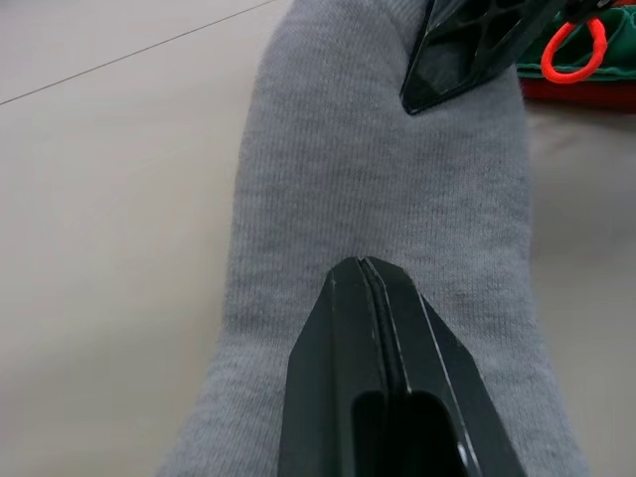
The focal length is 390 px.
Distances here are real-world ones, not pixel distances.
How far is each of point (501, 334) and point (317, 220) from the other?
0.052 metres

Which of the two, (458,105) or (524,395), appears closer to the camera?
(524,395)

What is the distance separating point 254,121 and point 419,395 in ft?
0.255

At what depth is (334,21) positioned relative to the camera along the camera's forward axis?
0.101 metres

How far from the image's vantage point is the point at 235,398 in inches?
3.15

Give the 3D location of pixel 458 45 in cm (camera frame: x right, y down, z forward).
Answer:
(4.1, -5.6, 11.3)

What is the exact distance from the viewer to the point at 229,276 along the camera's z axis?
9.4 cm

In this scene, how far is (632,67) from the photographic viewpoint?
19.5 centimetres

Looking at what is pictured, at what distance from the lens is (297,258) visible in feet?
0.318

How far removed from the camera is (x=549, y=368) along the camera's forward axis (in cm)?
8.9

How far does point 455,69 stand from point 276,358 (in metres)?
0.095

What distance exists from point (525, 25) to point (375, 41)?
46 millimetres

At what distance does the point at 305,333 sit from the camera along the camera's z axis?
0.068 m

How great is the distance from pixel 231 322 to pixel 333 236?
3.3 centimetres

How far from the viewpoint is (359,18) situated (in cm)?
10.4

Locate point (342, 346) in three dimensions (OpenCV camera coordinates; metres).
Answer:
(0.004, 0.017, 0.062)

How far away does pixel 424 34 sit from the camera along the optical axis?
0.367 ft

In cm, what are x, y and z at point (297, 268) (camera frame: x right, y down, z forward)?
(-0.5, 0.8, 9.7)

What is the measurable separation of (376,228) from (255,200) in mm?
33

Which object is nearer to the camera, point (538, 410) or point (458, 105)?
point (538, 410)
